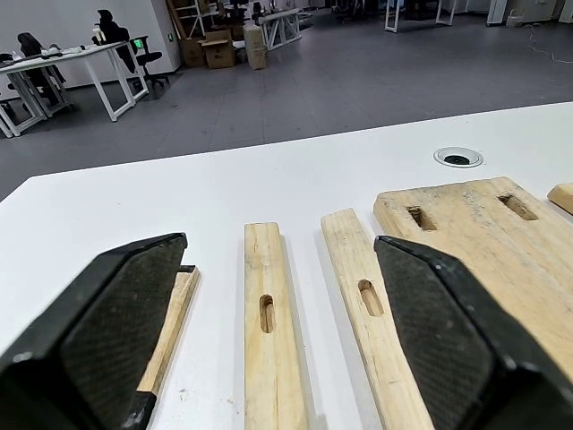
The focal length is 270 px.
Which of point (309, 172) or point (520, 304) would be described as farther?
point (309, 172)

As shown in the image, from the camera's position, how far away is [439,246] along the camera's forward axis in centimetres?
22.7

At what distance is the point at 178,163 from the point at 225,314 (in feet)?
1.054

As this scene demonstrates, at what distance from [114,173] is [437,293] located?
0.527 meters

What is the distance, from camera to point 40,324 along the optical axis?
5.0 centimetres

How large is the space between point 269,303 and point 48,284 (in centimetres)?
24.3

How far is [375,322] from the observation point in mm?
188

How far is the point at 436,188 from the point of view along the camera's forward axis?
0.953 ft

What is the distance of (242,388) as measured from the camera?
0.186 metres

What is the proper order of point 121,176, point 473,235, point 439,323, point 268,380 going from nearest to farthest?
point 439,323, point 268,380, point 473,235, point 121,176

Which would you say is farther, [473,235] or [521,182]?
[521,182]

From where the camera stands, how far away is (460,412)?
5.4 centimetres

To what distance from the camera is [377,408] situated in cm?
16.4

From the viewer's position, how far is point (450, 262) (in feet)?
0.220

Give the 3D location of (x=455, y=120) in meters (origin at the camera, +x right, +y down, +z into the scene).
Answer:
(0.286, -0.187, 0.464)

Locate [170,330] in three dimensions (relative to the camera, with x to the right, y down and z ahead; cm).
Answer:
(-9.4, 8.0, 21.8)

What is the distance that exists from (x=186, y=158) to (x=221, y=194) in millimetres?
149

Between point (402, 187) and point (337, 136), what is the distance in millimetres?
180

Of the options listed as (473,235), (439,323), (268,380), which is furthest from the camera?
(473,235)

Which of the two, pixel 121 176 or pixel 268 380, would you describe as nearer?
pixel 268 380

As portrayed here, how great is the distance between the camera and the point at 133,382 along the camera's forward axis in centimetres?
6.7

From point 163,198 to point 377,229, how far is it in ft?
0.954

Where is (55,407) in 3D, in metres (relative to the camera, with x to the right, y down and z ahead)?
(-0.041, 0.031, 0.047)
